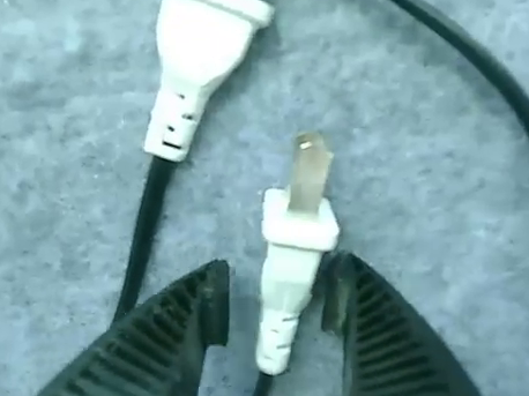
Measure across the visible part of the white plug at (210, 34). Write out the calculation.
Physical span ~ 2.3 cm
Endpoints: (157, 31), (252, 38)
Span in the image = sqrt((252 - 157)**2 + (38 - 31)**2) = 95 px
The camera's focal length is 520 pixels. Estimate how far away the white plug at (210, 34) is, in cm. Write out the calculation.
Distance from the camera = focal length * physical span / span in the image = 520 * 2.3 / 95 = 12.6 cm
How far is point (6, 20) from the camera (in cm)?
14.1
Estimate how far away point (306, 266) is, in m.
0.129
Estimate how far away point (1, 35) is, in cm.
14.2
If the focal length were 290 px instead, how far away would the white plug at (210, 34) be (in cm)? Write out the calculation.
Distance from the camera = focal length * physical span / span in the image = 290 * 2.3 / 95 = 7.0 cm
